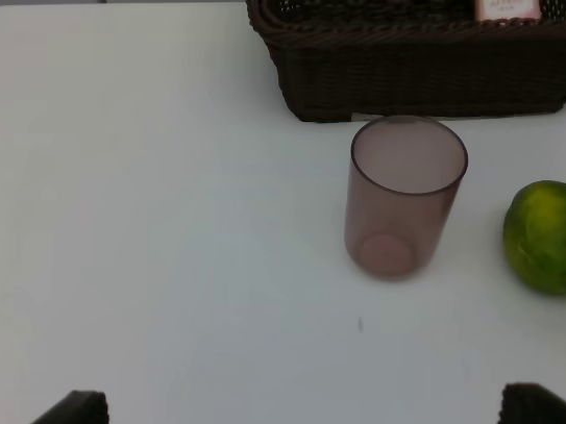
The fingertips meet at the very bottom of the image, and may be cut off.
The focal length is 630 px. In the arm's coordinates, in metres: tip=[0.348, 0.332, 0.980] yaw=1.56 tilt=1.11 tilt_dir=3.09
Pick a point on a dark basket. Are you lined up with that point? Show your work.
Dark basket: pixel (348, 56)
Spot straight below the gripper: below the image
Gap right in the image ~ 0.056 m
Gap up in the image ~ 0.352 m
Image right, in the arm's axes = (cos(yaw), sin(yaw)) = (cos(1.56), sin(1.56)) = (0.011, 1.000)
Image up, in the arm's axes = (-sin(yaw), cos(yaw)) = (-1.000, 0.011)
Move = gap right * image right + gap up * image up = 0.056 * (0.011, 1.000) + 0.352 * (-1.000, 0.011) = (-0.351, 0.060) m
Target = tip + move = (0.348, 0.332) + (-0.351, 0.060) = (-0.003, 0.392) m
Length of the move = sqrt((-0.351)**2 + 0.060**2) = 0.356 m
Lined up (within 0.02 m)? 0.356 >= 0.02, so no
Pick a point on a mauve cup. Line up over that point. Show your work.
Mauve cup: pixel (409, 161)
Spot straight below the gripper: below the image
Gap right in the image ~ 0.087 m
Gap up in the image ~ 0.241 m
Image right, in the arm's axes = (cos(yaw), sin(yaw)) = (cos(1.56), sin(1.56)) = (0.011, 1.000)
Image up, in the arm's axes = (-sin(yaw), cos(yaw)) = (-1.000, 0.011)
Move = gap right * image right + gap up * image up = 0.087 * (0.011, 1.000) + 0.241 * (-1.000, 0.011) = (-0.240, 0.090) m
Target = tip + move = (0.348, 0.332) + (-0.240, 0.090) = (0.108, 0.422) m
Length of the move = sqrt((-0.240)**2 + 0.090**2) = 0.256 m
Lined up already (within 0.02 m)? 0.256 >= 0.02, so no
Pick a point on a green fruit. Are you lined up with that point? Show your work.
Green fruit: pixel (557, 231)
Spot straight below the gripper: below the image
Gap right in the image ~ 0.183 m
Gap up in the image ~ 0.211 m
Image right, in the arm's axes = (cos(yaw), sin(yaw)) = (cos(1.56), sin(1.56)) = (0.011, 1.000)
Image up, in the arm's axes = (-sin(yaw), cos(yaw)) = (-1.000, 0.011)
Move = gap right * image right + gap up * image up = 0.183 * (0.011, 1.000) + 0.211 * (-1.000, 0.011) = (-0.209, 0.185) m
Target = tip + move = (0.348, 0.332) + (-0.209, 0.185) = (0.139, 0.517) m
Length of the move = sqrt((-0.209)**2 + 0.185**2) = 0.279 m
Lined up (within 0.02 m)? 0.279 >= 0.02, so no
